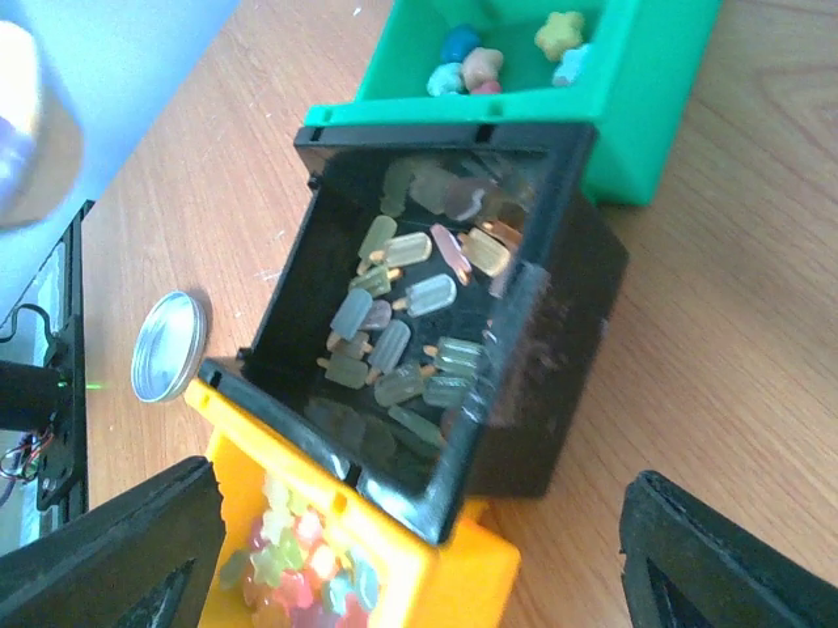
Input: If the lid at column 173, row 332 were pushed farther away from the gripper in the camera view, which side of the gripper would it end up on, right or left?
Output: Left.
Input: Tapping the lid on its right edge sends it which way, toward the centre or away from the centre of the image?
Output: Away from the centre.
